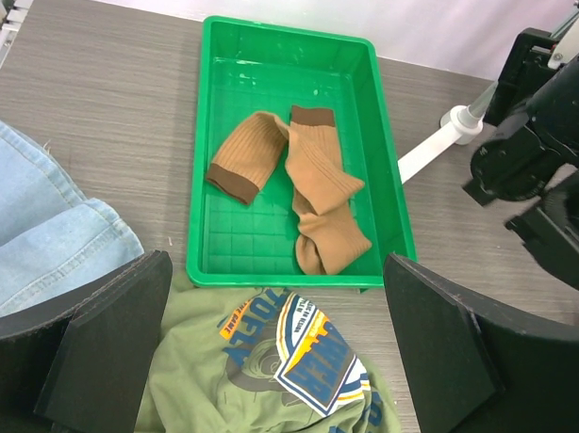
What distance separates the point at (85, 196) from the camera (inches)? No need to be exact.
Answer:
16 inches, roughly.
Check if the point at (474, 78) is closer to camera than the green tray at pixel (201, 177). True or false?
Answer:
False
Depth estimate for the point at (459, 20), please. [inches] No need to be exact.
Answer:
22 inches or so.
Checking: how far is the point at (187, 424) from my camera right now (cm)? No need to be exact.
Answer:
Estimated at 31 centimetres.
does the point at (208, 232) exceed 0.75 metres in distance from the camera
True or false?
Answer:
False
